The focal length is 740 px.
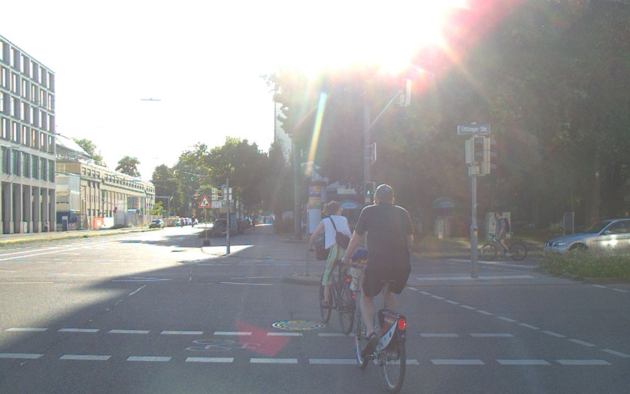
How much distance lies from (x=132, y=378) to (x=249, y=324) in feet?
12.0

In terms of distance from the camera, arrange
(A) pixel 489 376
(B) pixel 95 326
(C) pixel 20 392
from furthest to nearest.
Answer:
1. (B) pixel 95 326
2. (A) pixel 489 376
3. (C) pixel 20 392

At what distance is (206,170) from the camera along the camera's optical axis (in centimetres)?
7244

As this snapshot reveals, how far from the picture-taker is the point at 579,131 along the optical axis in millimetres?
35908

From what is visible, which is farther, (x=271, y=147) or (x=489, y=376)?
(x=271, y=147)

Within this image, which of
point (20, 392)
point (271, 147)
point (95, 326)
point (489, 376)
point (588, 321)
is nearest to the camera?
point (20, 392)

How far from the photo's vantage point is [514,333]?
9.98m

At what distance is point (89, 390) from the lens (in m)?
6.55

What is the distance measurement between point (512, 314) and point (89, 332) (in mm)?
6388

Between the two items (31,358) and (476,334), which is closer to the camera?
(31,358)

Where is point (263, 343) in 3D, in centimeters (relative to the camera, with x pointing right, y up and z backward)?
(-63, -172, -911)

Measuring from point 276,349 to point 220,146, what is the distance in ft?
209

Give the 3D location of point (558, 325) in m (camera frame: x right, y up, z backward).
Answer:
(3.47, -1.74, -10.64)

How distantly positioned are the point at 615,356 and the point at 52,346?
650cm

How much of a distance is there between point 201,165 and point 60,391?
6453 cm

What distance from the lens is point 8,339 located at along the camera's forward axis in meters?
9.11

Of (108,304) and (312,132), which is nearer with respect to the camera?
(108,304)

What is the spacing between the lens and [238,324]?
34.7ft

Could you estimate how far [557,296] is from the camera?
13889 millimetres

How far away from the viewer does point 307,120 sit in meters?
40.7

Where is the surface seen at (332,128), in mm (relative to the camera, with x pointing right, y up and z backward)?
(874, 3342, -38076)

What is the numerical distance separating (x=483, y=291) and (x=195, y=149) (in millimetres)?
57052

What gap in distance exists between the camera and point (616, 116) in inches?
1441
